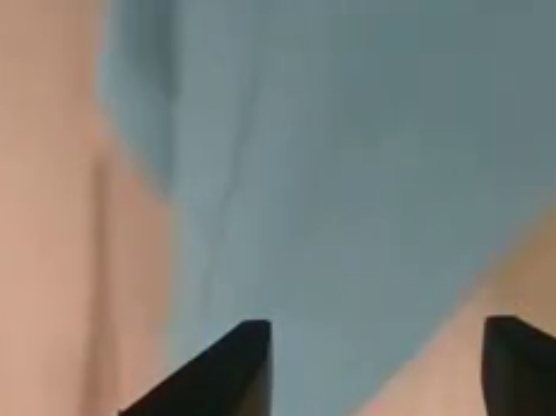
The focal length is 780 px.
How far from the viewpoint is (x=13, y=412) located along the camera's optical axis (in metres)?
0.21

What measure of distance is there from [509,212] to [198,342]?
0.265 ft

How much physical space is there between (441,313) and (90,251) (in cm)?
8.5

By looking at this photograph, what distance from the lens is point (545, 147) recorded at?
0.17m

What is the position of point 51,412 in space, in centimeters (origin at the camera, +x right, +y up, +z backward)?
(-5.9, -5.4, -20.5)

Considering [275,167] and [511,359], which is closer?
[511,359]

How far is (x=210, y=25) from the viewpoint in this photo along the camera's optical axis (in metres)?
0.17

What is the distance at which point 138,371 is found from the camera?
19.8cm

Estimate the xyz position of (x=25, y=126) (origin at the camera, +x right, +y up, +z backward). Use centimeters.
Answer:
(-5.8, 1.9, -18.2)

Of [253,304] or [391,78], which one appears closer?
[391,78]

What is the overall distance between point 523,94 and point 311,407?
9.1 cm

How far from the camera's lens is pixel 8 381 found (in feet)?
0.67

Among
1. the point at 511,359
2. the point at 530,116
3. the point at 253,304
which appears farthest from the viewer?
the point at 253,304

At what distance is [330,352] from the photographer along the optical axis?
18.9cm

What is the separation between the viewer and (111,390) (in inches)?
7.90

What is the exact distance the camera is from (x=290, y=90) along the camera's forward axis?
17.1 centimetres

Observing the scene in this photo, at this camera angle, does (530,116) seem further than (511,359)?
Yes

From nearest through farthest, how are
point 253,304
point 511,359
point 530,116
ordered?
point 511,359, point 530,116, point 253,304

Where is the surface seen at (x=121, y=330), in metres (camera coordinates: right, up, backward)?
(-0.039, -0.031, -0.195)

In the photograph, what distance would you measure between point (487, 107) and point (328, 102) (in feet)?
0.11

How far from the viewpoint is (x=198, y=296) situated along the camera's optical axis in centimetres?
18.9

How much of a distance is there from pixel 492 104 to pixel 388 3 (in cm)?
3.1
